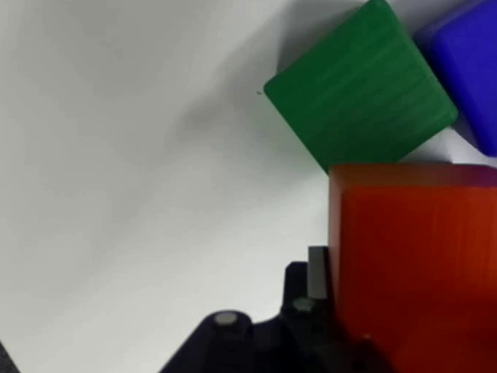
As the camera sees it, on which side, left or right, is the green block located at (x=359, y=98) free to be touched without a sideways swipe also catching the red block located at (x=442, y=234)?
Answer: Left.
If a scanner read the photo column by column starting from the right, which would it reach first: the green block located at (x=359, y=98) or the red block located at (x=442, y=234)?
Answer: The red block.
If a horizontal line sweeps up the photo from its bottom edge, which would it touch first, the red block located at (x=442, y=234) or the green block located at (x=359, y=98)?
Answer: The red block.
